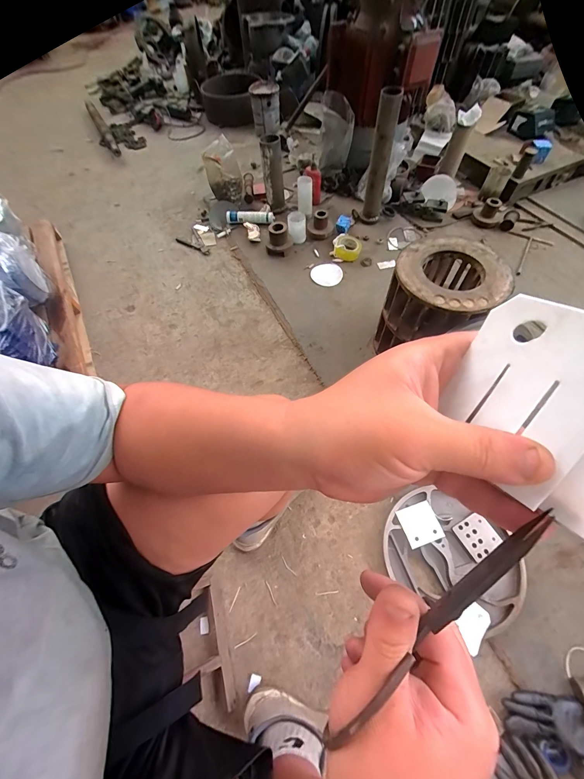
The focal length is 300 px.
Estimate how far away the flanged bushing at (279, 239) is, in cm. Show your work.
Opposite edges: (279, 221), (279, 257)
Real size: about 14.8 cm
Apparent size = 257 - 221 = 36 px
Distance from the camera = focal length * real size / apparent size = 300 * 14.8 / 36 = 123.3 cm
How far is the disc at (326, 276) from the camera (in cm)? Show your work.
Opposite edges: (309, 275), (343, 275)
Real size: about 13.7 cm
Apparent size = 343 - 309 = 34 px
Distance from the camera = focal length * real size / apparent size = 300 * 13.7 / 34 = 120.9 cm
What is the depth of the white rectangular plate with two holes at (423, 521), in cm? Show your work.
Opposite edges: (410, 505), (429, 543)
Real size: about 10.9 cm
Apparent size = sqrt((429 - 410)^2 + (543 - 505)^2) = 42 px
Distance from the camera = focal length * real size / apparent size = 300 * 10.9 / 42 = 77.9 cm
